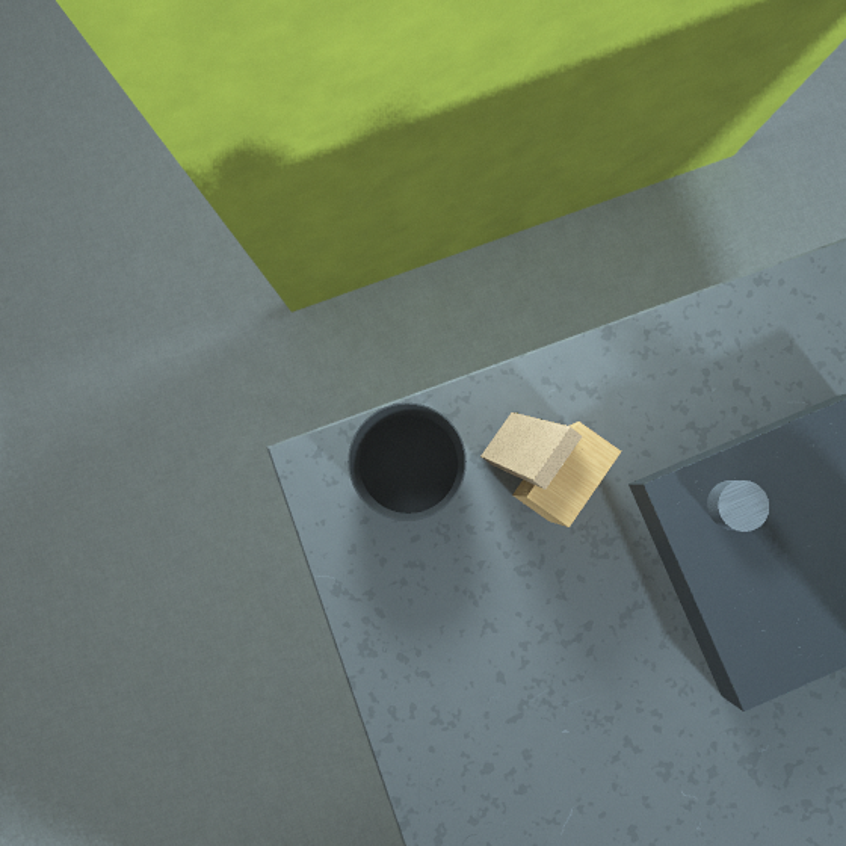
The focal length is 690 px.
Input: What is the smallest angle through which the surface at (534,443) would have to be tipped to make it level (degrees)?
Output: 70 degrees.
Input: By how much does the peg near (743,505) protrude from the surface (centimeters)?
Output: 1.9 centimetres.
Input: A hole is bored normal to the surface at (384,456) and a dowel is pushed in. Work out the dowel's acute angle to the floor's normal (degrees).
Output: 0 degrees.
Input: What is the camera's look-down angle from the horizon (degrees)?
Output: 85 degrees.
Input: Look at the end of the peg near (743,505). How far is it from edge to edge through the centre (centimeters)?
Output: 3.6 centimetres.
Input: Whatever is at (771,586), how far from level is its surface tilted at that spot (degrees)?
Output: 0 degrees.
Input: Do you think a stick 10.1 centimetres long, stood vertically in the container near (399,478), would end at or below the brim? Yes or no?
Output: No.
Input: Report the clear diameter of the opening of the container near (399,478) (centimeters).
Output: 8.1 centimetres.
